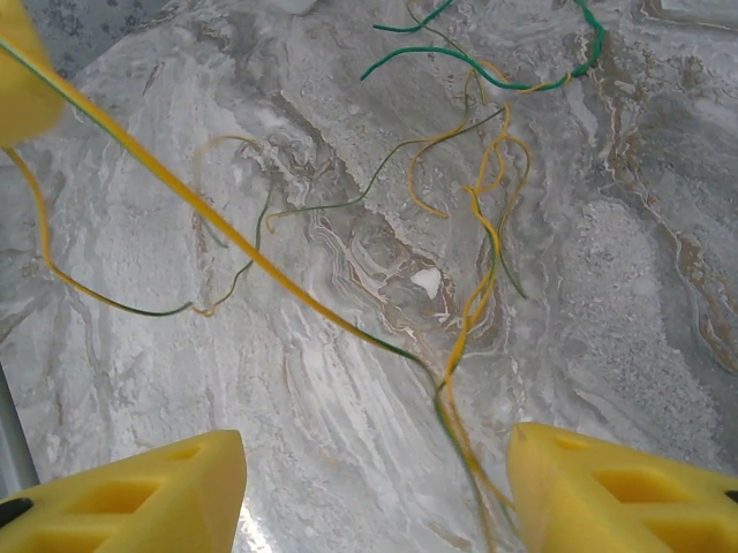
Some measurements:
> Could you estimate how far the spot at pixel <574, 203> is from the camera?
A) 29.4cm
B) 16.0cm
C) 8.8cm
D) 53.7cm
A
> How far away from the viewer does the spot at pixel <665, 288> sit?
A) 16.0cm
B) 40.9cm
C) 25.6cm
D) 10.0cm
C
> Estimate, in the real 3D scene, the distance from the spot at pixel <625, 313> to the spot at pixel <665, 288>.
2.7cm
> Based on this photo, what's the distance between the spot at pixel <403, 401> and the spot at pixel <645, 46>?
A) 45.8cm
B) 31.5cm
B
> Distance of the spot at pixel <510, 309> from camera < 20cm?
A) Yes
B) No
B
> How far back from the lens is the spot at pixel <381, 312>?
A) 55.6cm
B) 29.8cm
B
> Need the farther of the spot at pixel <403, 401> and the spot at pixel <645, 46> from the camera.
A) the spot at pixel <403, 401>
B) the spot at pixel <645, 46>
B
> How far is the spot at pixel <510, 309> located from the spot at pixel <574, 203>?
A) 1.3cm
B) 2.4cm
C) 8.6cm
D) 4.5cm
C
